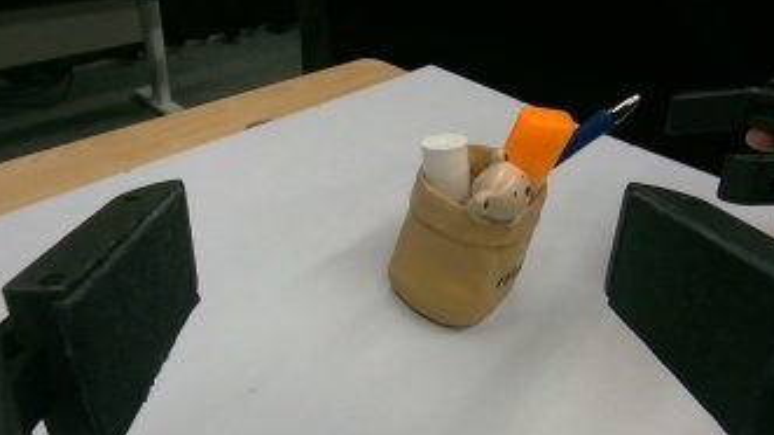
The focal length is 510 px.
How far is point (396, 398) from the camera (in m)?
0.253
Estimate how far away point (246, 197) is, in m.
0.372
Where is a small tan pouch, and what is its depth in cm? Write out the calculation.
Pixel: (457, 263)
Opposite edges: (400, 227), (521, 266)
Size in pixels = sqrt((521 - 400)^2 + (266 - 227)^2) = 127 px
True size: about 7.0 cm
Depth = focal length * true size / size in pixels = 510 * 7.0 / 127 = 28.1 cm
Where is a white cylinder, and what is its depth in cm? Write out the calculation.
Pixel: (445, 146)
Opposite edges: (445, 134), (445, 195)
Size in pixels = 195 - 134 = 61 px
True size: about 3.2 cm
Depth = focal length * true size / size in pixels = 510 * 3.2 / 61 = 26.8 cm
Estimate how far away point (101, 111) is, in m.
1.797
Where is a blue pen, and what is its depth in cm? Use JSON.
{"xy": [604, 120], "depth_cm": 26.2}
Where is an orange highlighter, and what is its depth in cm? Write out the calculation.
Pixel: (546, 125)
Opposite edges: (511, 131), (559, 155)
Size in pixels = sqrt((559 - 511)^2 + (155 - 131)^2) = 54 px
True size: about 2.6 cm
Depth = focal length * true size / size in pixels = 510 * 2.6 / 54 = 24.6 cm
